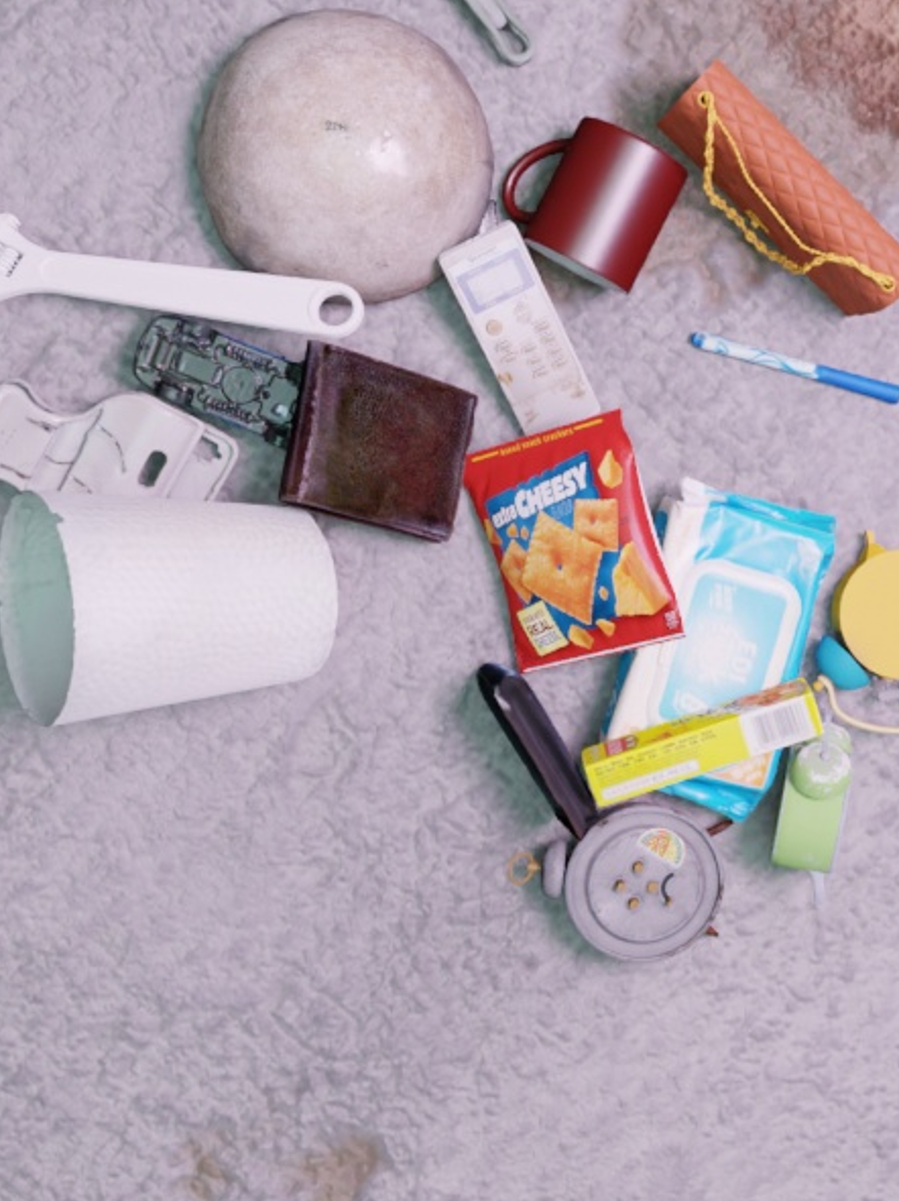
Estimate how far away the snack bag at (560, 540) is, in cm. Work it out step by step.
Endpoints: (538, 433), (600, 656)
Real span: about 14.4 cm
Span in the image = sqrt((600 - 538)^2 + (656 - 433)^2) = 231 px
Focal length: about 1870 px
Distance from the camera = focal length * real span / span in the image = 1870 * 14.4 / 231 = 116.6 cm
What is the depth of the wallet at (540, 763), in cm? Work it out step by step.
Endpoints: (488, 663), (589, 828)
Real span: about 12.2 cm
Span in the image = sqrt((589 - 488)^2 + (828 - 663)^2) = 193 px
Distance from the camera = focal length * real span / span in the image = 1870 * 12.2 / 193 = 118.2 cm
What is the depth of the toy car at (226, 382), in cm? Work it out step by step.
Endpoints: (136, 344), (297, 409)
Real span: about 10.6 cm
Span in the image = sqrt((297 - 136)^2 + (409 - 344)^2) = 174 px
Distance from the camera = focal length * real span / span in the image = 1870 * 10.6 / 174 = 113.9 cm
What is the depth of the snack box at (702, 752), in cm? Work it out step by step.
Endpoints: (586, 781), (818, 706)
Real span: about 15.1 cm
Span in the image = sqrt((818 - 586)^2 + (781 - 706)^2) = 244 px
Distance from the camera = focal length * real span / span in the image = 1870 * 15.1 / 244 = 115.7 cm
